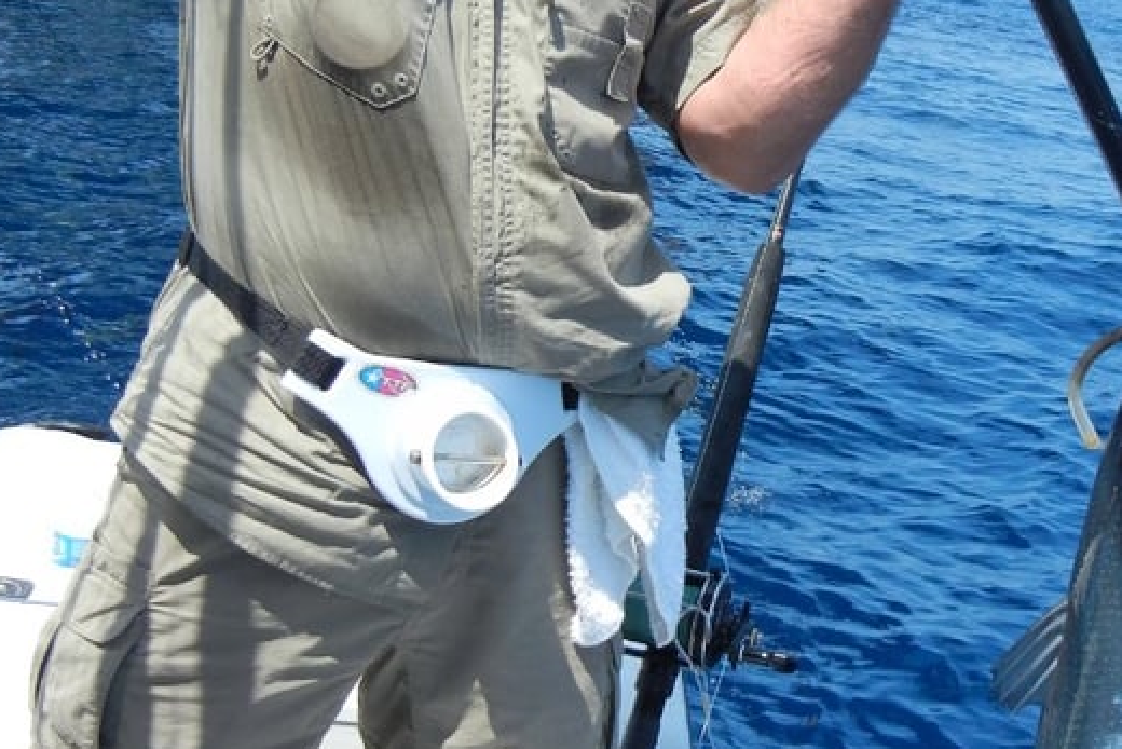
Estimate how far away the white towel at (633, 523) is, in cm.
232.6
